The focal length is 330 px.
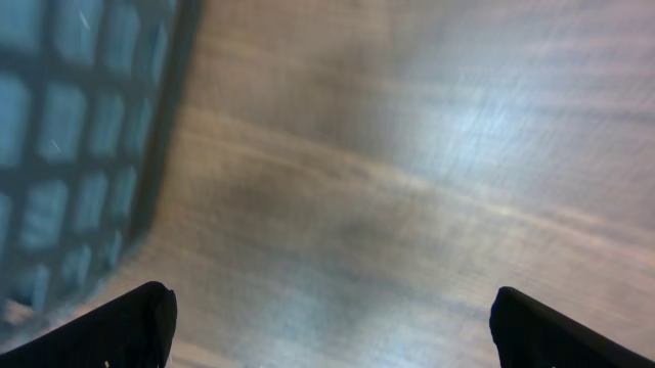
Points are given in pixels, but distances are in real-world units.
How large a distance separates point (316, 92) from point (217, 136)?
0.226 ft

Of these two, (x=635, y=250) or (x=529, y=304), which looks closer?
(x=529, y=304)

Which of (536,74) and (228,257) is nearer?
(536,74)

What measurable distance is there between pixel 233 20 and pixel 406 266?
183mm

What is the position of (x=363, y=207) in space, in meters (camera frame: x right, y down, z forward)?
(0.022, 0.013, 0.204)

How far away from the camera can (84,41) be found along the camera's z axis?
0.114 m

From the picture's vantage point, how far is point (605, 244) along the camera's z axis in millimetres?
188

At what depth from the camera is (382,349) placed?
215mm

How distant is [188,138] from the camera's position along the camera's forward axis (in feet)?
0.701

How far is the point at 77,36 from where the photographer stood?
111 millimetres

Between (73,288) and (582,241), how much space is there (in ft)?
0.878

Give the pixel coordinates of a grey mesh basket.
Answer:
(82, 133)

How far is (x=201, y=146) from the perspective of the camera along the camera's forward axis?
213 millimetres

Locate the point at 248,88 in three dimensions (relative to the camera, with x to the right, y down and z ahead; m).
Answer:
(-0.049, -0.060, 0.204)

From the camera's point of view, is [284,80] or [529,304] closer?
[529,304]

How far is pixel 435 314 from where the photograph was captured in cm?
20.7

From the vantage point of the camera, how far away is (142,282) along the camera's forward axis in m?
0.233

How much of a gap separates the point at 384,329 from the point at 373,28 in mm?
185
